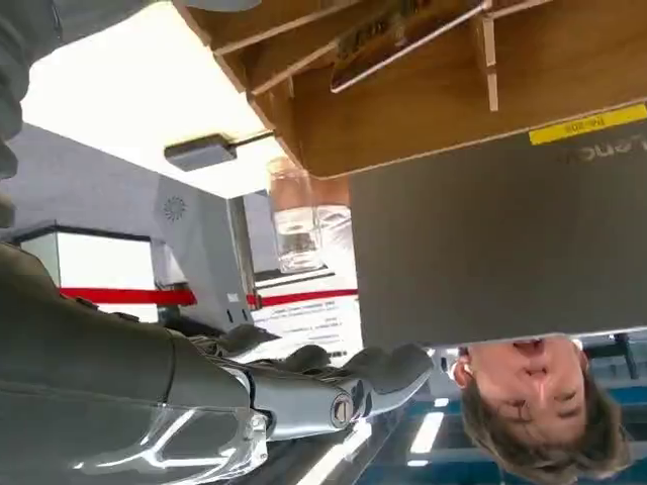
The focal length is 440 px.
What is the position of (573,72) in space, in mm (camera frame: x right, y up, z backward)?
(109, 74, -193)

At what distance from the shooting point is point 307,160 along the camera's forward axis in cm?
23.1

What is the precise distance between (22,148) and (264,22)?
227.5 centimetres

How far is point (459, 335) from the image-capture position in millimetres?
291

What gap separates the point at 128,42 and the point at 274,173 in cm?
29.1

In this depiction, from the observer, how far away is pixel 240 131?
1.607 feet

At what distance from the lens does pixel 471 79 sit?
0.208 meters

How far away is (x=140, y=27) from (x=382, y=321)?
27.0 centimetres

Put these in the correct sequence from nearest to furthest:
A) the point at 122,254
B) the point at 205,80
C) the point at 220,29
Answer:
the point at 220,29, the point at 205,80, the point at 122,254

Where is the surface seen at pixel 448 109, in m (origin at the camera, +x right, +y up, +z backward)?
(0.059, 0.063, -0.210)

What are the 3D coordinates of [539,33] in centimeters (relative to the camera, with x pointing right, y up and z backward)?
(9.8, 9.5, -20.0)

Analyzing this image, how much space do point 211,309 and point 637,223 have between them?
1330 mm

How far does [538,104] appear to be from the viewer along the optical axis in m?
0.196

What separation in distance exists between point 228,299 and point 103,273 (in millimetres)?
2464

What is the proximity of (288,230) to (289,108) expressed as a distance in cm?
34.6

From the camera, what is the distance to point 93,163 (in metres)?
2.248

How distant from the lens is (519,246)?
29.4 centimetres

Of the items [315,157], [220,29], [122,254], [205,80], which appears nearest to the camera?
[220,29]

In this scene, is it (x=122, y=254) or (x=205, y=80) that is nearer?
(x=205, y=80)

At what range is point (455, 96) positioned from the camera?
21.0 cm

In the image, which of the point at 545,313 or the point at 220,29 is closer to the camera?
the point at 220,29

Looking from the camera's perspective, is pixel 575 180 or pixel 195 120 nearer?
pixel 575 180

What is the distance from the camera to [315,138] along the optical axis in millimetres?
232
